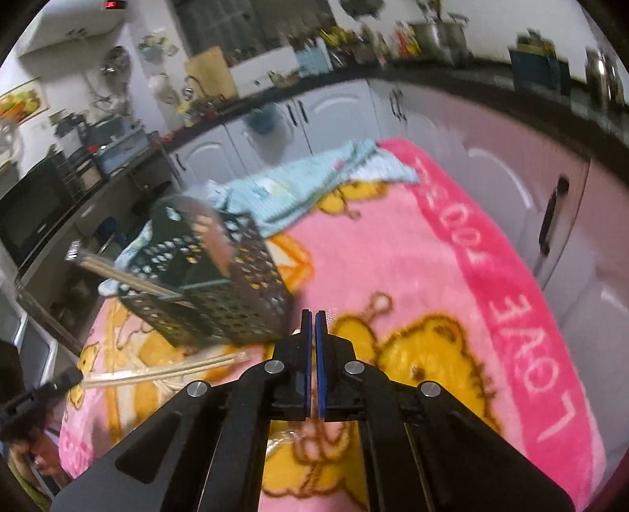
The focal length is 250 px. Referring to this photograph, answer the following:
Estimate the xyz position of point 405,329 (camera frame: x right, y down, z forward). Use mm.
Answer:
(88, 70, 217)

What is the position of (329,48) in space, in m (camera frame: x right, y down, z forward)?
(0.105, -1.437, 1.252)

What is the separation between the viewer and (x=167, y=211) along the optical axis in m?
0.221

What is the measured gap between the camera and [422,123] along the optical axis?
615 millimetres

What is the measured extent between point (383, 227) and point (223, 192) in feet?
1.127

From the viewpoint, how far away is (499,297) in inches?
7.81

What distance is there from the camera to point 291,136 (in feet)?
4.089

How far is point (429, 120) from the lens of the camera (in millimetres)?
558

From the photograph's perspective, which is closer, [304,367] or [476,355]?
[304,367]

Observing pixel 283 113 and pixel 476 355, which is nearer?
pixel 476 355

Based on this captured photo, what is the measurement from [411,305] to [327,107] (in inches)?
48.28

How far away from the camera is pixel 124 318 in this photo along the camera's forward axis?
1.190 ft

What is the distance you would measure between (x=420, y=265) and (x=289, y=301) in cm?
15.6

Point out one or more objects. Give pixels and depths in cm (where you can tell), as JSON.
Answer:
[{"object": "pink cartoon-print blanket", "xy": [435, 251], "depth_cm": 26.6}, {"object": "microwave", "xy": [31, 215]}]

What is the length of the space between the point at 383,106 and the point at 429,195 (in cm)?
87.9

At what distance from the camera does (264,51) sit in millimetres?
1304

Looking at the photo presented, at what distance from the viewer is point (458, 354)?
18.0cm

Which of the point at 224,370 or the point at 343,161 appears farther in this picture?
the point at 343,161
